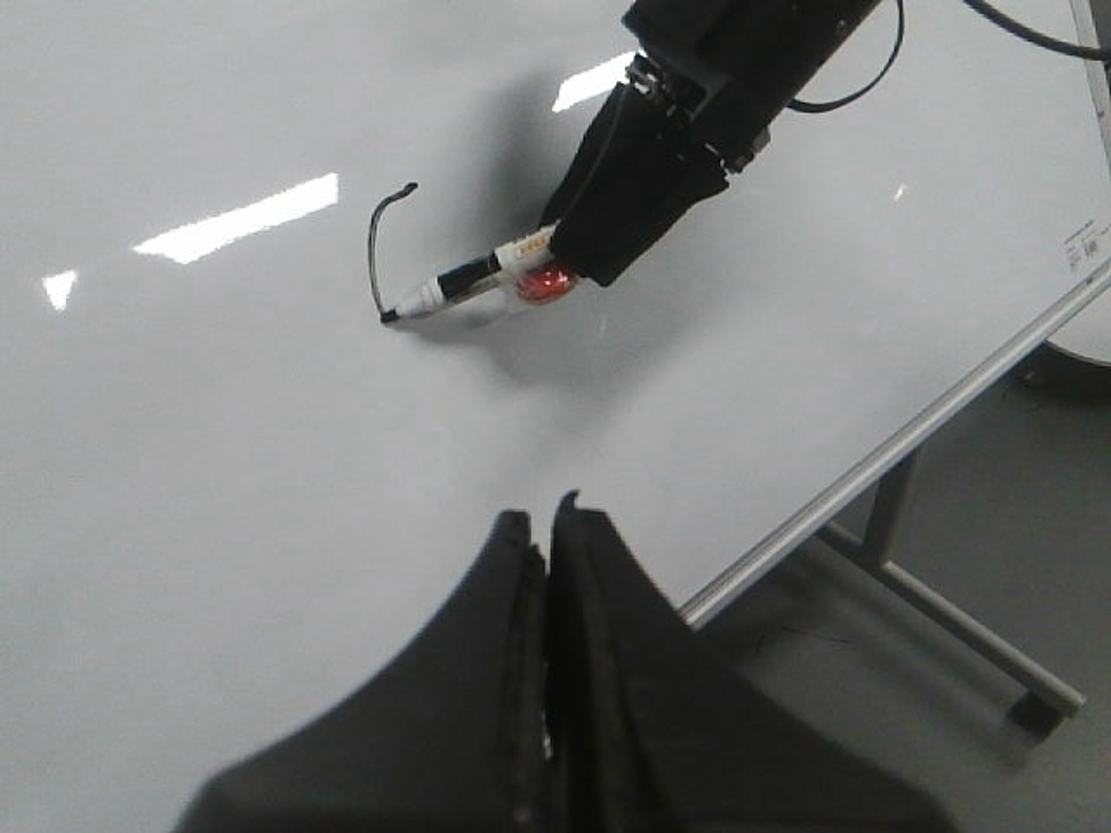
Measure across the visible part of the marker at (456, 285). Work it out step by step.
Real size ~ 8.3 cm
Edges: (381, 322), (549, 242)
Apparent size = sqrt((549 - 381)**2 + (322 - 242)**2) = 186 px
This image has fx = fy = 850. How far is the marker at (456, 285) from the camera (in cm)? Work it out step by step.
Distance from the camera = focal length * real size / apparent size = 850 * 8.3 / 186 = 37.9 cm
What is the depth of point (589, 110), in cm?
43.2
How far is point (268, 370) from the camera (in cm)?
34.9
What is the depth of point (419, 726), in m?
0.065
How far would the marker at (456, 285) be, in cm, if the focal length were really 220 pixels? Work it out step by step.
Distance from the camera = focal length * real size / apparent size = 220 * 8.3 / 186 = 9.8 cm
